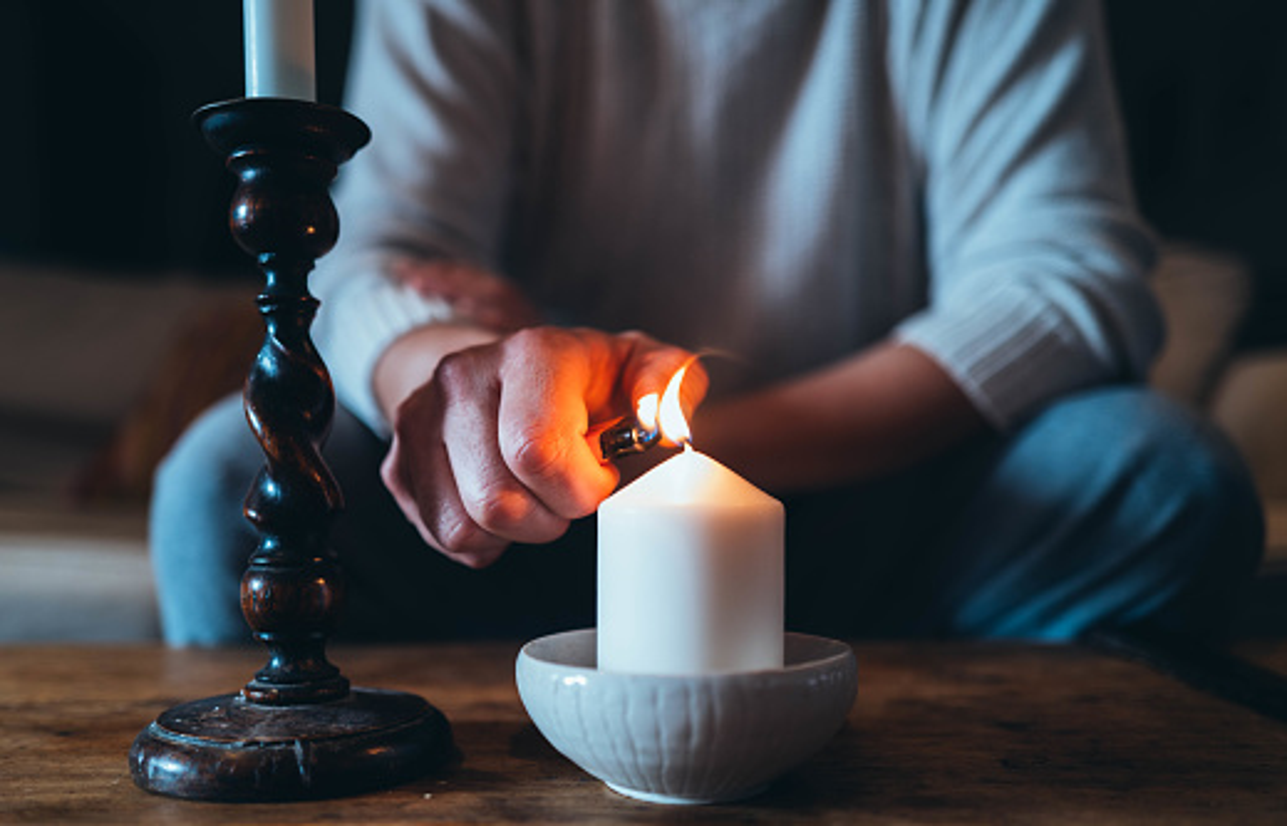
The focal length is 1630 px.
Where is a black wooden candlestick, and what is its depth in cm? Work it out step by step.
Position in the image: (288, 512)
Edge pixels: (283, 100), (293, 794)
Apparent span = √((293 - 283)² + (794 - 100)²) = 694 px
Actual span ≈ 26.1 cm
Depth = focal length × actual span / apparent span = 1630 × 26.1 / 694 = 61.3 cm
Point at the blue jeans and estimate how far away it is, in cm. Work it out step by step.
Position in the image: (851, 551)
Edge pixels: (152, 551), (1260, 529)
Apparent span = √((1260 - 152)² + (551 - 529)²) = 1108 px
Actual span ≈ 64.2 cm
Depth = focal length × actual span / apparent span = 1630 × 64.2 / 1108 = 94.4 cm
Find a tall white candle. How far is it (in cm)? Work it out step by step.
Position in the image: (690, 574)
Edge pixels: (683, 673), (698, 452)
Apparent span = √((698 - 683)² + (673 - 452)²) = 222 px
Actual span ≈ 7.9 cm
Depth = focal length × actual span / apparent span = 1630 × 7.9 / 222 = 58.0 cm
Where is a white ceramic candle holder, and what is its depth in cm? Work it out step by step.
Position in the image: (688, 718)
Edge pixels: (529, 713), (844, 720)
Apparent span = √((844 - 529)² + (720 - 713)²) = 315 px
Actual span ≈ 10.9 cm
Depth = focal length × actual span / apparent span = 1630 × 10.9 / 315 = 56.4 cm
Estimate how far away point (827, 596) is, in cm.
100.8
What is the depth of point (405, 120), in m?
1.068
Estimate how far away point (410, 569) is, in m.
0.954
